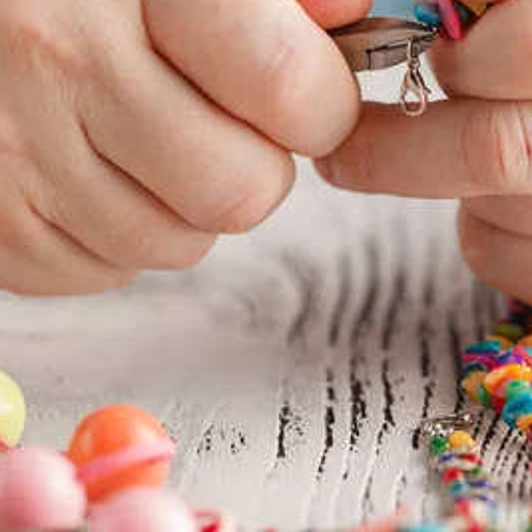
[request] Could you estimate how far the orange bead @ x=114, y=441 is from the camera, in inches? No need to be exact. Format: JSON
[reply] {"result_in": 13}
